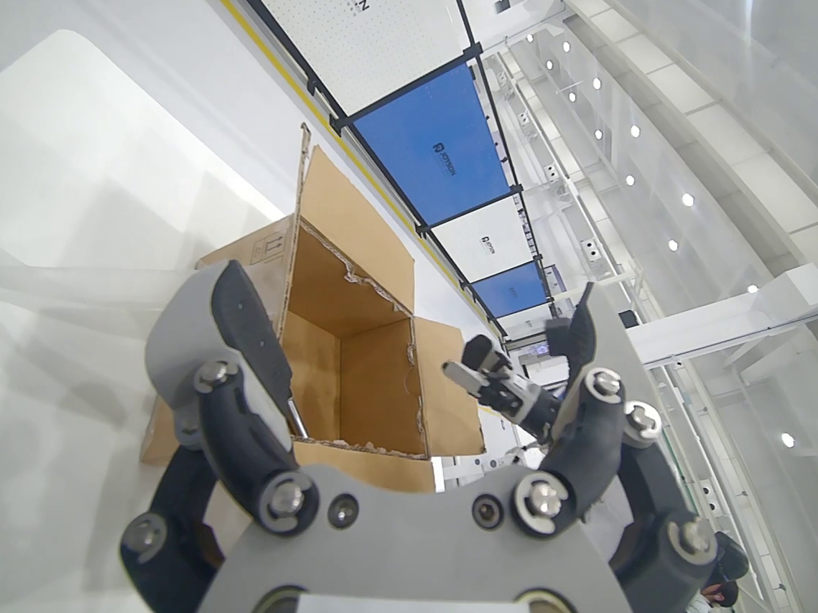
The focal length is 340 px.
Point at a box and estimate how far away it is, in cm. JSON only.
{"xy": [333, 278], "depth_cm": 48.8}
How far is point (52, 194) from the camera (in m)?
0.31
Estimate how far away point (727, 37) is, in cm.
410.2
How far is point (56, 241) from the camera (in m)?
0.30
